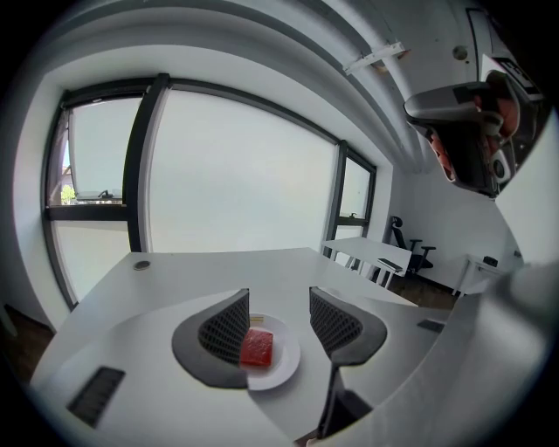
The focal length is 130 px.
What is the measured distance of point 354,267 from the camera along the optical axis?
194.1cm

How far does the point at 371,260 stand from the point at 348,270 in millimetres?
284

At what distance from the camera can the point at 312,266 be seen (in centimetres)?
54.6

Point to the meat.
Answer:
(257, 347)

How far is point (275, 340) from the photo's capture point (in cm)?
21.4

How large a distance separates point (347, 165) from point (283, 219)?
3.289ft

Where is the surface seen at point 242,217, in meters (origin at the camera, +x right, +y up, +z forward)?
(-0.269, 0.046, 0.918)

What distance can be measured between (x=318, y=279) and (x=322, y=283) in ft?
0.077

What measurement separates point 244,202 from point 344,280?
76.4 centimetres

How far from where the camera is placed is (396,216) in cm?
173.3

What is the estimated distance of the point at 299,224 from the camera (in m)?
1.206

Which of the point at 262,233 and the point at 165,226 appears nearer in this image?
the point at 165,226

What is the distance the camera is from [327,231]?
140.7cm

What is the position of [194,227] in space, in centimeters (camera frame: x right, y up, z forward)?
(-55.1, -2.0, 76.0)

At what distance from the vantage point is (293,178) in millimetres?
1068

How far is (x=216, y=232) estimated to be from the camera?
0.842 m

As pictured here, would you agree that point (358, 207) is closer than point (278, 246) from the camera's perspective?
No

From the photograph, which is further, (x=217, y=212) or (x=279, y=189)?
(x=279, y=189)
